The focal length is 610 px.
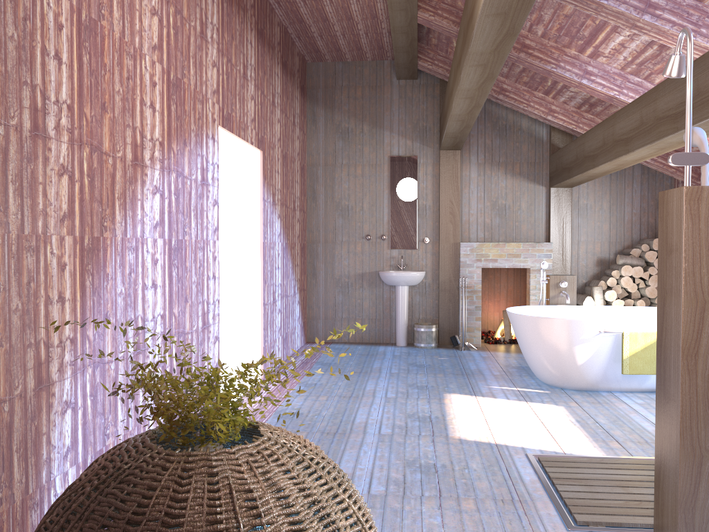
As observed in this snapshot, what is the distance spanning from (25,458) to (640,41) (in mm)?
4914

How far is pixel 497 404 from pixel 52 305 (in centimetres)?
346

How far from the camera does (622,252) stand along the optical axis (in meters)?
7.63

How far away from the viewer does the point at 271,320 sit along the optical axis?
614 cm

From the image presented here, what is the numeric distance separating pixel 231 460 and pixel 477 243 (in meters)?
6.47

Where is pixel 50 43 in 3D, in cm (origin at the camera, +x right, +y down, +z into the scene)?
(-123, -90, 249)

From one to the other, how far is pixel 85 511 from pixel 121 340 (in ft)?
5.96

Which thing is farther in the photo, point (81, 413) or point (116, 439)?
point (116, 439)

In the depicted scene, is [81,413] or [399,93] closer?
[81,413]

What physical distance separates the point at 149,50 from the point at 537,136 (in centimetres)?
553

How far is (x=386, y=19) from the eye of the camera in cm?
646

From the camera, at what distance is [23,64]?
2.32m

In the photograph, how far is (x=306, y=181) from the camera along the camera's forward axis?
7.97 meters

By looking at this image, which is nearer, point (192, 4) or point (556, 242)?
point (192, 4)

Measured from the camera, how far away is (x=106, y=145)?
293 cm

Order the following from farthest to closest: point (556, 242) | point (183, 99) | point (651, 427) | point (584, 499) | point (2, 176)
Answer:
point (556, 242), point (651, 427), point (183, 99), point (584, 499), point (2, 176)

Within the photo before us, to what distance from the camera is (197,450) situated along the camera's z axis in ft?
5.16

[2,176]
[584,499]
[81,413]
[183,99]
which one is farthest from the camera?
[183,99]

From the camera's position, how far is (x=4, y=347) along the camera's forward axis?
2.22m

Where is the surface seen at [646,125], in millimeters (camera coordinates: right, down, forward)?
(2138, -1032, 4498)

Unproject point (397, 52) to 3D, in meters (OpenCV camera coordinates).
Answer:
(0.47, -2.34, 6.75)

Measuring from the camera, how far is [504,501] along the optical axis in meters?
3.00

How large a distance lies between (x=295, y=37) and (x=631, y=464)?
560 centimetres
